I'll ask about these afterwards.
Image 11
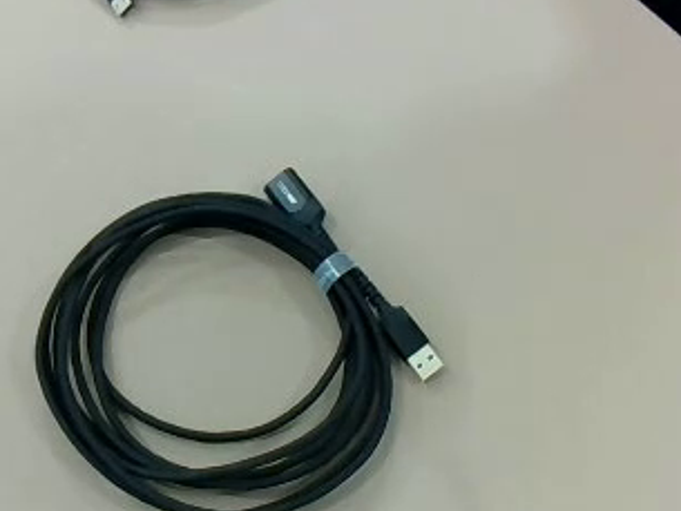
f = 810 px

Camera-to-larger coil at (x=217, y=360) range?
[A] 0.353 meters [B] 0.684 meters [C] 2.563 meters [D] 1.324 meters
A
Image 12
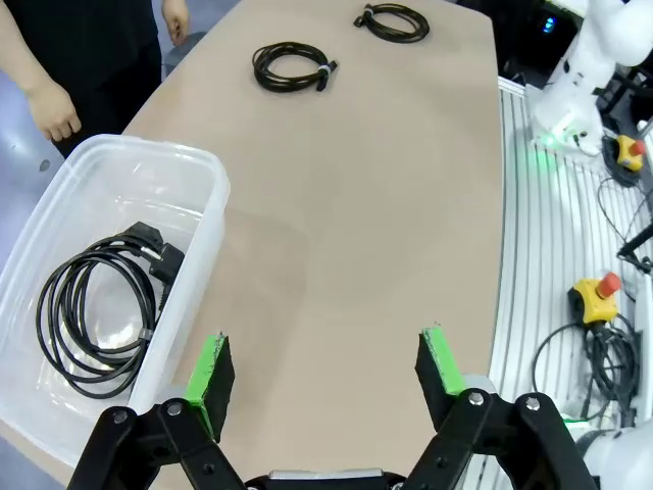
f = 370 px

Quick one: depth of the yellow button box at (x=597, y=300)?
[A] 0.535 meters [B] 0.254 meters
A
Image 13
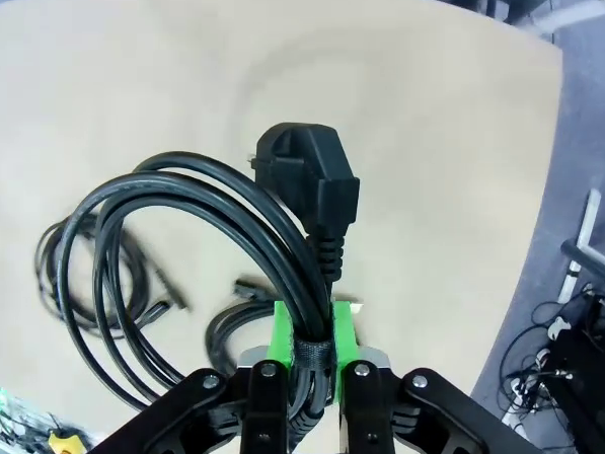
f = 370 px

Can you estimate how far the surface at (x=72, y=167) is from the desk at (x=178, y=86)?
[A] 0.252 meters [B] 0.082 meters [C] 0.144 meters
C
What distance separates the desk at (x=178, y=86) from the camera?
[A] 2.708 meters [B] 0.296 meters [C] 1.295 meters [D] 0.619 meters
B
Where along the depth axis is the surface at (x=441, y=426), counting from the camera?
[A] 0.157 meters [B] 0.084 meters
B
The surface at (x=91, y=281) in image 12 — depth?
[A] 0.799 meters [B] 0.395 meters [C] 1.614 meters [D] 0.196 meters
B
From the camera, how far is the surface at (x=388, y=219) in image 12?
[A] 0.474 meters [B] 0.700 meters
A
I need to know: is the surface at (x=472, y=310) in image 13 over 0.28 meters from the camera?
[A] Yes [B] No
A
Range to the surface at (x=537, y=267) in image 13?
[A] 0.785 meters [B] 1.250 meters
B
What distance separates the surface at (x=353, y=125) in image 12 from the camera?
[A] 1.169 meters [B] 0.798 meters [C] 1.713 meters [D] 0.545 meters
D
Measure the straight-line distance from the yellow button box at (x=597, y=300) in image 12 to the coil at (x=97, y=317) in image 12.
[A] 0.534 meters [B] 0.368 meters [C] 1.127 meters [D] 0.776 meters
D
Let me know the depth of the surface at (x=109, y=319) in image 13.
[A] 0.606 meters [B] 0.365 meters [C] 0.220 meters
B
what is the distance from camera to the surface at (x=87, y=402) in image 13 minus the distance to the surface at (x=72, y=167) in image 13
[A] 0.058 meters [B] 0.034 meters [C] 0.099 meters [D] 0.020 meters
C
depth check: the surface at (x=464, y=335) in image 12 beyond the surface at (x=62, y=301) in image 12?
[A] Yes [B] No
A
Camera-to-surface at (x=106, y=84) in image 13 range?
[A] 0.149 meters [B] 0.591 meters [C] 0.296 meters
C
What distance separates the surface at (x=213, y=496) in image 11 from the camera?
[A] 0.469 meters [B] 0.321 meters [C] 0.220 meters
B
